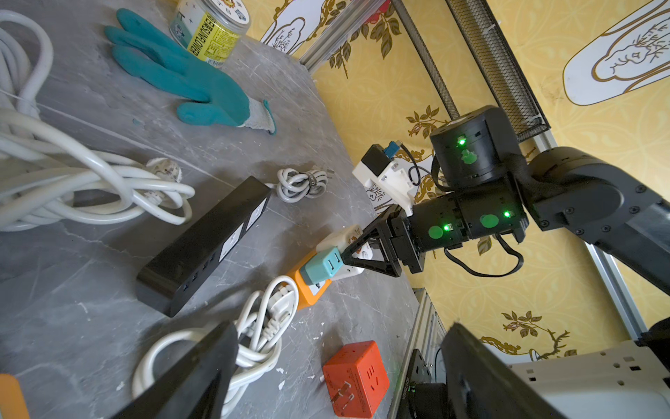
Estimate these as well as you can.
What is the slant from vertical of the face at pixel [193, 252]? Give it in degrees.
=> 72 degrees
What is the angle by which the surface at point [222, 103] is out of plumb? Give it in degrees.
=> 78 degrees
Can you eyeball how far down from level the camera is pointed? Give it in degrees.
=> 32 degrees
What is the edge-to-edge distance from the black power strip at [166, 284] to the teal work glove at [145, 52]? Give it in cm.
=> 9 cm
